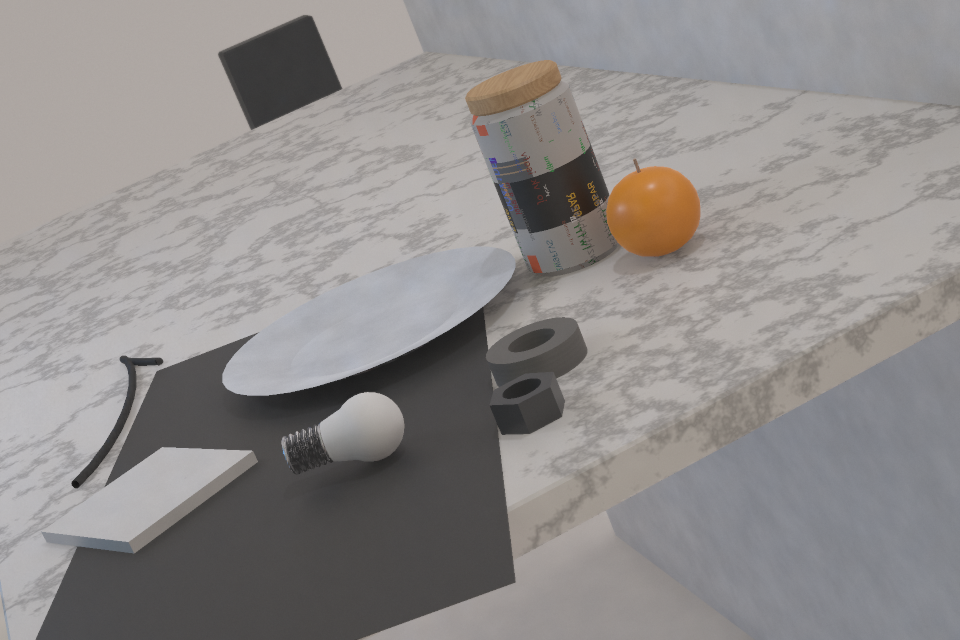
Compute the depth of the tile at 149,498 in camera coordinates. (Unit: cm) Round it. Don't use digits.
One hundred six centimetres.

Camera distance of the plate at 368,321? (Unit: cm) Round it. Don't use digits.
One hundred twenty-six centimetres.

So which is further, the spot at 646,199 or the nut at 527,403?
The spot at 646,199.

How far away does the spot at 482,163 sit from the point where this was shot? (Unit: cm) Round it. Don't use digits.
One hundred sixty-two centimetres.

